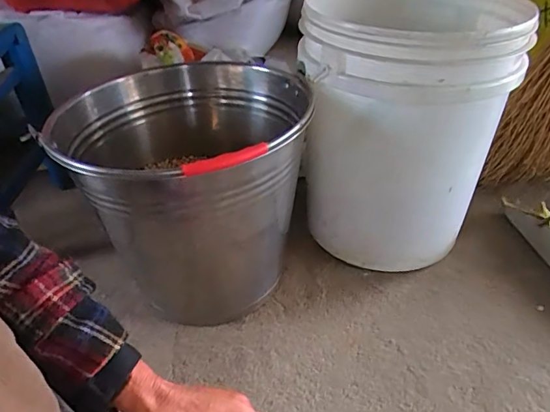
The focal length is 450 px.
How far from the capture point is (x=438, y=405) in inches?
22.29

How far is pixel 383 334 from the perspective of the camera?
651 millimetres

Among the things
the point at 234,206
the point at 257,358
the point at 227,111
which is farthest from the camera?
the point at 227,111

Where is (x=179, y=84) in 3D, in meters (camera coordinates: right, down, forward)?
(-0.142, -0.180, 0.665)

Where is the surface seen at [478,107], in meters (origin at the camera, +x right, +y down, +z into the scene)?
(0.243, -0.117, 0.535)

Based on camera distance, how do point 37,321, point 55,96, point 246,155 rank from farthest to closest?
1. point 55,96
2. point 246,155
3. point 37,321

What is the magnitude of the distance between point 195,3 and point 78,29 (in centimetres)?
23.9

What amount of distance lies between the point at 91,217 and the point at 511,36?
0.866 metres

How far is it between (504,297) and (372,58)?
43.5 cm

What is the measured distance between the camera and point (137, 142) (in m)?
0.621

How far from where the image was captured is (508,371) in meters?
0.597

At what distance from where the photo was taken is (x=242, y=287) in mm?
657

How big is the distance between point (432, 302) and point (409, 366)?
0.125 metres

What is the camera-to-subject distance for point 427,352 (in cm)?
62.0

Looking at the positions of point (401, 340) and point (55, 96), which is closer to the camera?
point (401, 340)

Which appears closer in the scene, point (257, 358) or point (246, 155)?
point (246, 155)

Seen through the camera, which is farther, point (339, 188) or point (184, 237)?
point (339, 188)

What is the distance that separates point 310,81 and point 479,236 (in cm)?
44.1

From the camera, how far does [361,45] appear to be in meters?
0.521

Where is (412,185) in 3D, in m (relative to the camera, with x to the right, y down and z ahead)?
(0.203, -0.030, 0.664)

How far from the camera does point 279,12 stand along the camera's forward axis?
0.915m

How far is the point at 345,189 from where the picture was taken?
2.322ft

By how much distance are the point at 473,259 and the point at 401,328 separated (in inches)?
8.28
